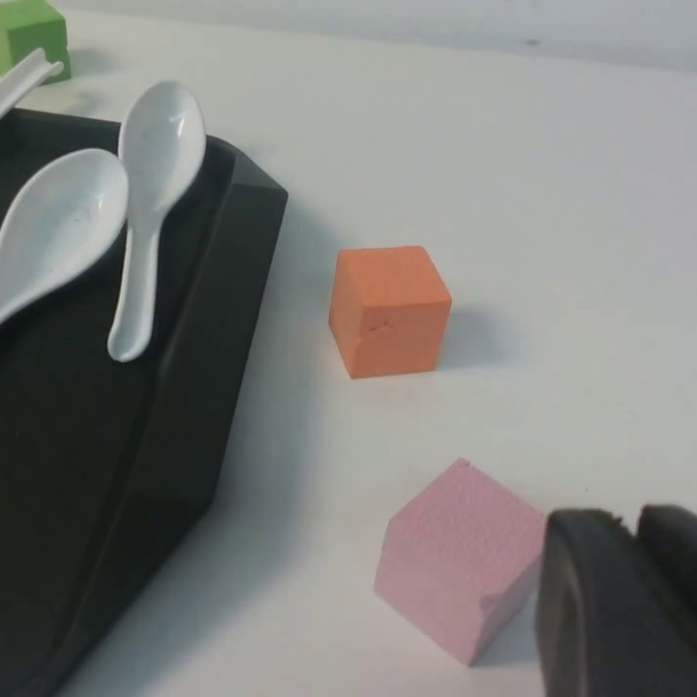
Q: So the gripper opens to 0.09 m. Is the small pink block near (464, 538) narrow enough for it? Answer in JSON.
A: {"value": true}
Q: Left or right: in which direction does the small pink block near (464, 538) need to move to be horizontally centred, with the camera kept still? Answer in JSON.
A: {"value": "left"}
